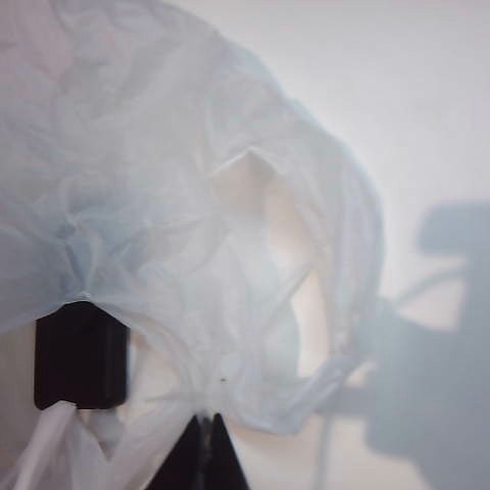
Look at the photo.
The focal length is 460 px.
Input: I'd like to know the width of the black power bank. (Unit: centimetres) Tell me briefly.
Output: Around 6.5 cm across.
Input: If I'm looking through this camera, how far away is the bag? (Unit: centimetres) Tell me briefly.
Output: Close to 29.5 cm.
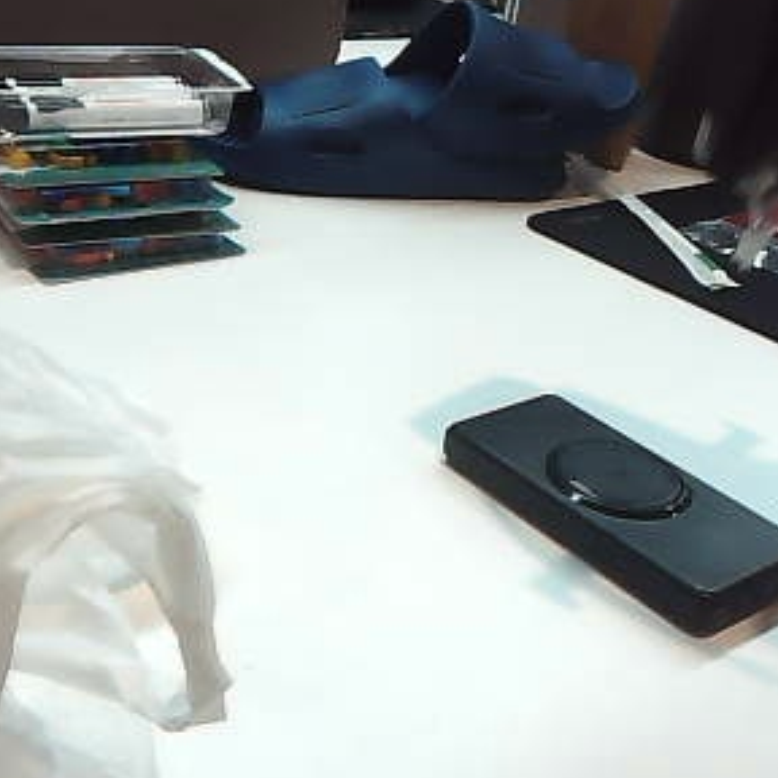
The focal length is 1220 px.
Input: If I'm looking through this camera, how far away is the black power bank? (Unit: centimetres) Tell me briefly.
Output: Close to 45.7 cm.
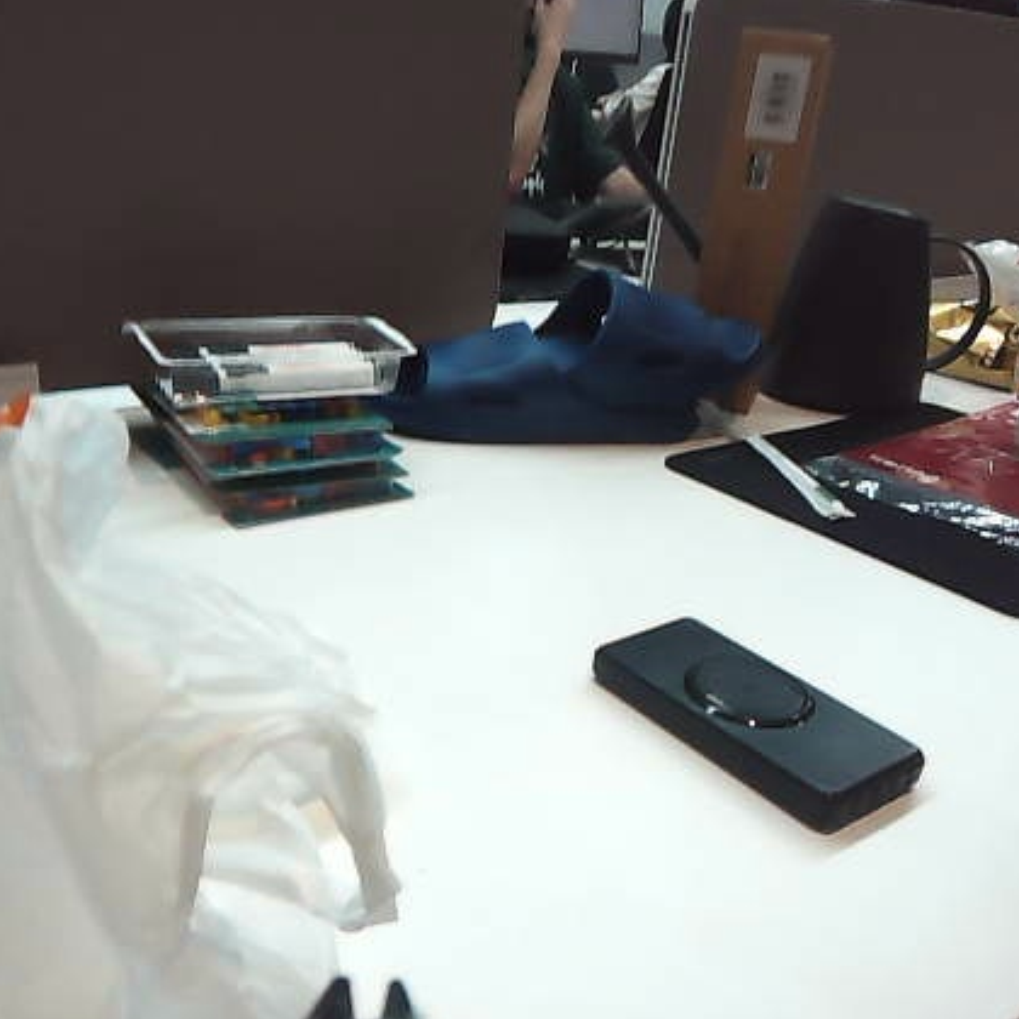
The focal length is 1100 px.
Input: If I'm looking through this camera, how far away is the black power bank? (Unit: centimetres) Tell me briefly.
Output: Close to 45.9 cm.
